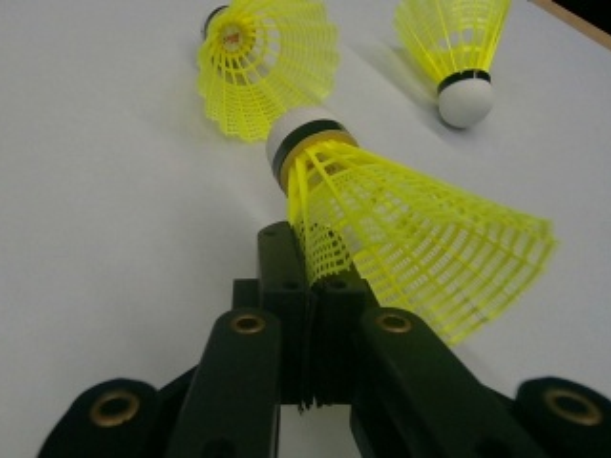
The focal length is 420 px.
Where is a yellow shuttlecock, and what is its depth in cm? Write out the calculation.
Pixel: (275, 58)
Opposite edges: (201, 70), (335, 70)
Span in the image = 335 − 201 = 134 px
Physical span ≈ 6.0 cm
Distance from the camera = focal length × physical span ÷ span in the image = 420 × 6.0 ÷ 134 = 18.8 cm
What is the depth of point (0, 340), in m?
0.125
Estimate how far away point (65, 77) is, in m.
0.197
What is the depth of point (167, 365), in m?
0.130
